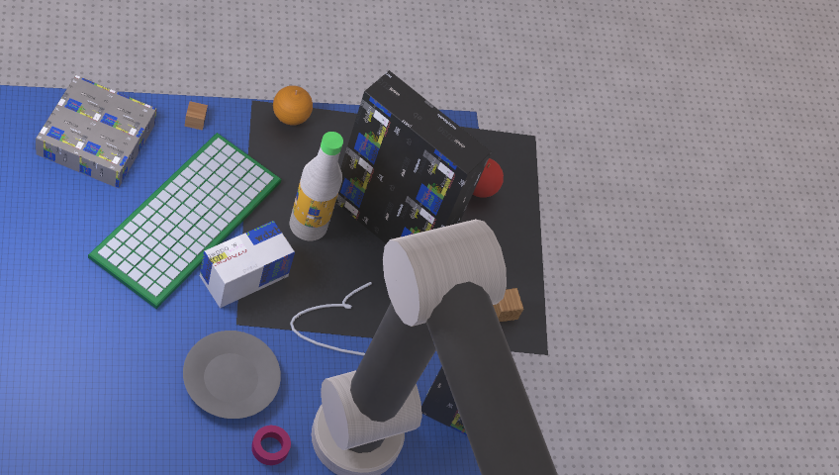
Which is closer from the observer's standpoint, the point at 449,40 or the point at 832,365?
the point at 832,365

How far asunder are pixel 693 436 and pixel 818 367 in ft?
1.215

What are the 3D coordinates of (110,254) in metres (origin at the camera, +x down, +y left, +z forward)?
(0.026, 0.456, 2.144)

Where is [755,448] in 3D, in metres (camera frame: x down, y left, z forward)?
(0.445, -0.708, 3.065)

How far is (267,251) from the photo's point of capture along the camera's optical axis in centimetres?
213.7

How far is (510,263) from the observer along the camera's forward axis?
2.309 meters

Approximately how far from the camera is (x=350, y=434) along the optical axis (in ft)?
6.373

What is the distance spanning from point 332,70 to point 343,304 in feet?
4.080

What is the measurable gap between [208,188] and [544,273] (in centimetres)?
112.5

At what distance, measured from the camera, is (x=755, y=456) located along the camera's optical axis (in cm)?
305.5

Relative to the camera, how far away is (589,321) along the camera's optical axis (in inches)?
123.63

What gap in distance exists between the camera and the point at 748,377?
10.347 ft

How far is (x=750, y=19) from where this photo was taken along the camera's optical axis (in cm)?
371.9

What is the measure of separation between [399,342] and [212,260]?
0.465 m

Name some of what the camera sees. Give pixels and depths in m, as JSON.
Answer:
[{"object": "bottle", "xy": [318, 190], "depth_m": 2.132}, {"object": "block", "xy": [196, 115], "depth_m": 2.292}]

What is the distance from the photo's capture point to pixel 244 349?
2.121 metres

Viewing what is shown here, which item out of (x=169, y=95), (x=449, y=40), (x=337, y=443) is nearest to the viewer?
(x=337, y=443)

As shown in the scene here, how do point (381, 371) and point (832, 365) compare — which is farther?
point (832, 365)
